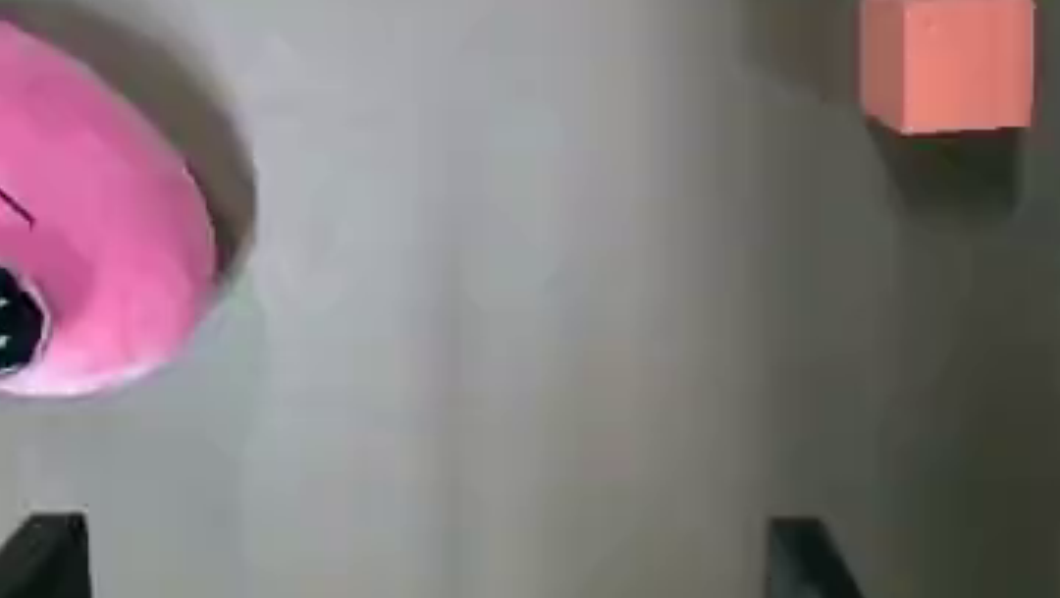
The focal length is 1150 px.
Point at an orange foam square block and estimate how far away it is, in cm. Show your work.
Position in the image: (943, 48)
Edges: (861, 61), (1032, 61)
Span in the image = 1032 − 861 = 171 px
Actual span ≈ 7.7 cm
Distance = focal length × actual span / span in the image = 1150 × 7.7 / 171 = 51.8 cm
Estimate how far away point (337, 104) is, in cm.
58.5
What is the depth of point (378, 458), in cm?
62.9
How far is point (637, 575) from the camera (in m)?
0.646
